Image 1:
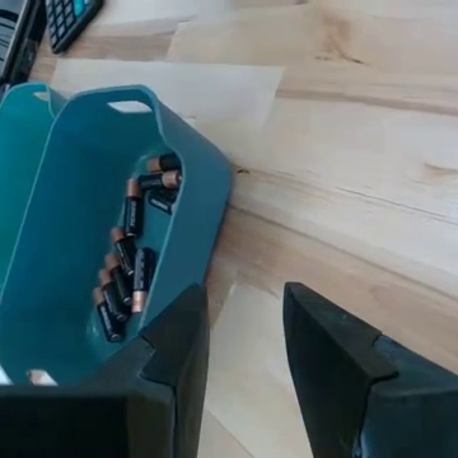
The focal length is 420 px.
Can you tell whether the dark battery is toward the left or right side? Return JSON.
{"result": "left"}
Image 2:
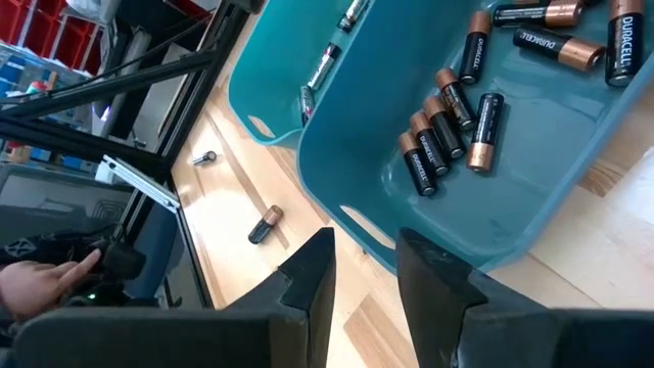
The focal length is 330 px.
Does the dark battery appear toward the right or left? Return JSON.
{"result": "right"}
